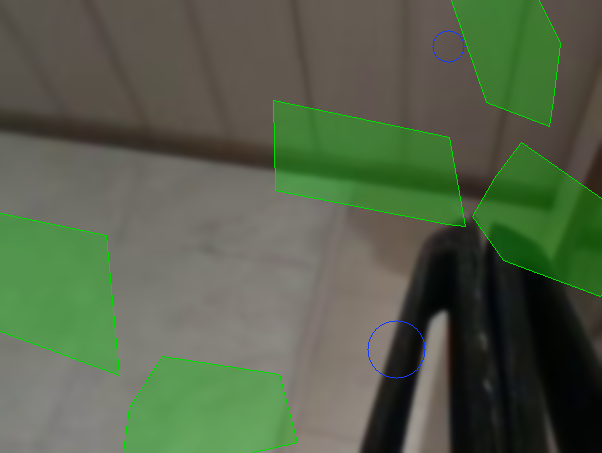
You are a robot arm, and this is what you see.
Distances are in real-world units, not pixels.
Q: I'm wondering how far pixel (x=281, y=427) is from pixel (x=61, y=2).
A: approx. 68 centimeters
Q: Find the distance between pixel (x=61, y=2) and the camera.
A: approx. 115 centimeters
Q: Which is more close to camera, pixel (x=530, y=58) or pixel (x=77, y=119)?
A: pixel (x=530, y=58)
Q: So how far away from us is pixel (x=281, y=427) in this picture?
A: approx. 119 centimeters
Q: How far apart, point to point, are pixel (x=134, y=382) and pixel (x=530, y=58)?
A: approx. 77 centimeters
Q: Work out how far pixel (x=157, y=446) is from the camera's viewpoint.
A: approx. 121 centimeters
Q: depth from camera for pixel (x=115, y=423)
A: approx. 124 centimeters
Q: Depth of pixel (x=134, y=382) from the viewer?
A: approx. 127 centimeters
